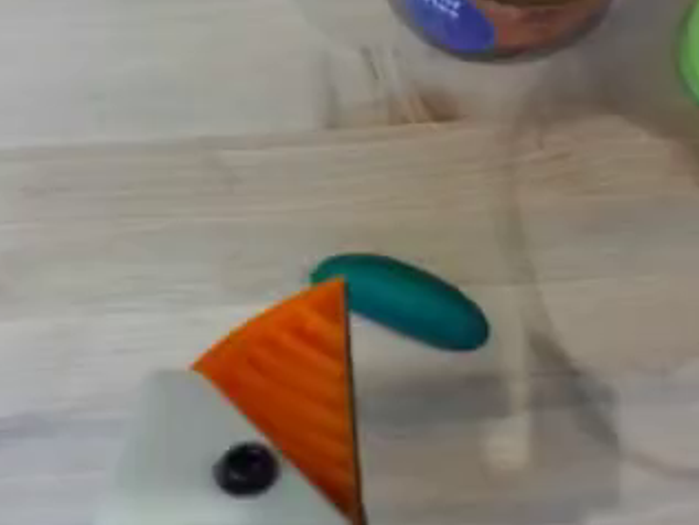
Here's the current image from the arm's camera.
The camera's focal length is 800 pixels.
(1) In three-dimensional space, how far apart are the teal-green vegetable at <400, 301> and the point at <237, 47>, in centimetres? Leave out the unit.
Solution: 16.9
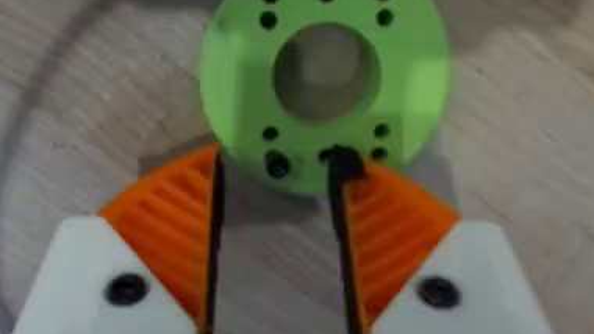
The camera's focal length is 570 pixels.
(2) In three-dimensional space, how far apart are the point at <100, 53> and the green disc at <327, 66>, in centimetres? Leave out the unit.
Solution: 8.4
